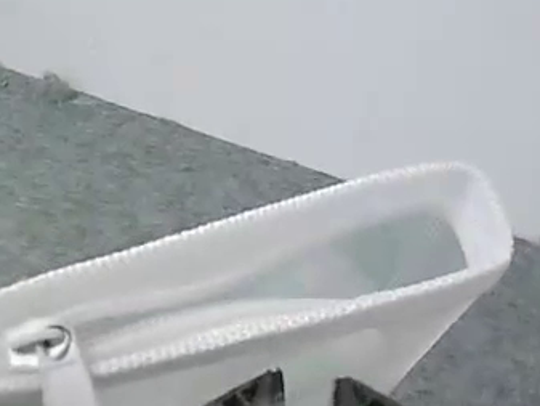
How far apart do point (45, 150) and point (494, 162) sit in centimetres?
30.1

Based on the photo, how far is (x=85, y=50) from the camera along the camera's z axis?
1.850ft

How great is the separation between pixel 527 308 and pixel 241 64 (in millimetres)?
254

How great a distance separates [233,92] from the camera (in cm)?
52.8

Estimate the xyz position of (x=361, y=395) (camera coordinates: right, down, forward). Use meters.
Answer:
(0.015, 0.033, 0.120)

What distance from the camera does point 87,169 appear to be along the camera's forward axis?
0.496m

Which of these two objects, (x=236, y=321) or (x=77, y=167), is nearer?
(x=236, y=321)

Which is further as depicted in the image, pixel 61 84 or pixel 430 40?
pixel 61 84

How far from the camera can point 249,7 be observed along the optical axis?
489mm

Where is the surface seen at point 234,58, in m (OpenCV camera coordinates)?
(-0.024, -0.100, 0.513)

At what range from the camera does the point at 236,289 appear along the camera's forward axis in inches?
5.69

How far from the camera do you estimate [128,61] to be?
0.553 m

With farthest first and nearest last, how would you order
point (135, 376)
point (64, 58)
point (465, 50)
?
1. point (64, 58)
2. point (465, 50)
3. point (135, 376)

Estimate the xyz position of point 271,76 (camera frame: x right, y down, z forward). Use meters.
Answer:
(0.002, -0.087, 0.509)

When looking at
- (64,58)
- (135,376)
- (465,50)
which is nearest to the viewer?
(135,376)

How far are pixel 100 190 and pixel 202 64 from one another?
0.119m

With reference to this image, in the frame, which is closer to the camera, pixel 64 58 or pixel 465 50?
pixel 465 50

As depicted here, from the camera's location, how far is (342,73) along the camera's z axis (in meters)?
0.483

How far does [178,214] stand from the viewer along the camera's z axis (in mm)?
464

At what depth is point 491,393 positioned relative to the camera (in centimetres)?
36.3

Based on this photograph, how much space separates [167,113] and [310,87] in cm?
12.3

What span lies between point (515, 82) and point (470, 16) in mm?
48

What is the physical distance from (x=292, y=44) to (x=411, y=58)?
0.269 feet
